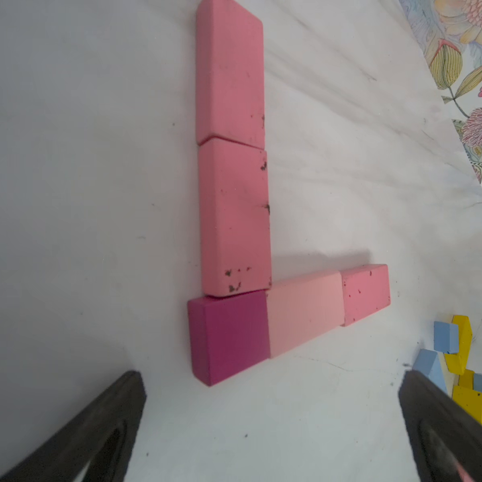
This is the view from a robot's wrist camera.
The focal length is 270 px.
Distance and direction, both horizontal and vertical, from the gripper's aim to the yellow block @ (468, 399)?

8.7 inches right; 8.1 inches down

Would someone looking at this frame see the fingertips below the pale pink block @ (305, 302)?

yes

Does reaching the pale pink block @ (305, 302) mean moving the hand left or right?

right

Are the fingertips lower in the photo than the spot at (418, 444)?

no

